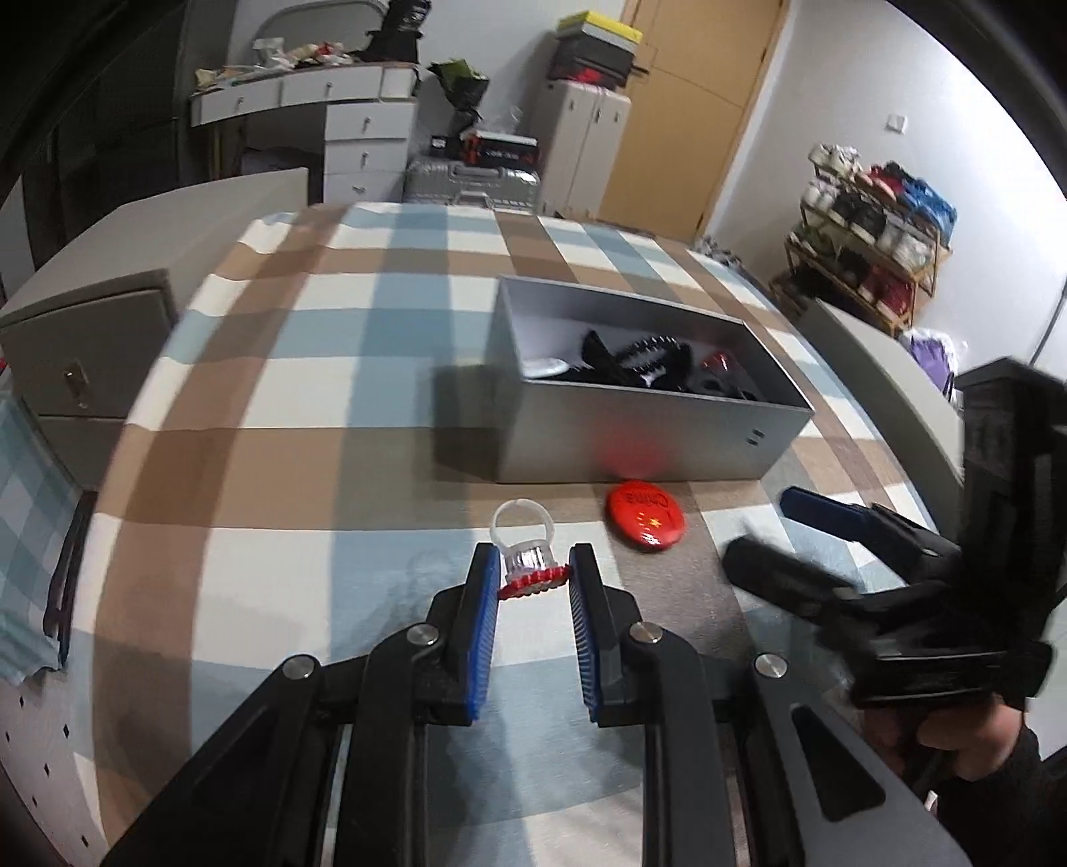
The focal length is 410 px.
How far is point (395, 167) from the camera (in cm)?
123.8
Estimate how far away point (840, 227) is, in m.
1.04
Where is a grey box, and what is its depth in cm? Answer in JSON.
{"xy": [561, 431], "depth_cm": 17.9}
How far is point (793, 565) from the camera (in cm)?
11.0
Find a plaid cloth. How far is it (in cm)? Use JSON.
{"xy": [294, 492], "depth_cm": 16.9}
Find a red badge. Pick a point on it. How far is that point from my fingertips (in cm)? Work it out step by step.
Where the fingertips would meet: pixel (533, 563), depth ≈ 13.1 cm
Red badge: pixel (642, 510), depth ≈ 20.1 cm
Ahead = object depth − fingertip depth = 20.1 − 13.1 = 7.0 cm
Right of the fingertips ≈ 5.4 cm
Down from the fingertips ≈ -0.7 cm
Total distance = √(ahead² + right² + down²) = √(7.0² + 5.4² + (-0.7)²) = 8.9 cm
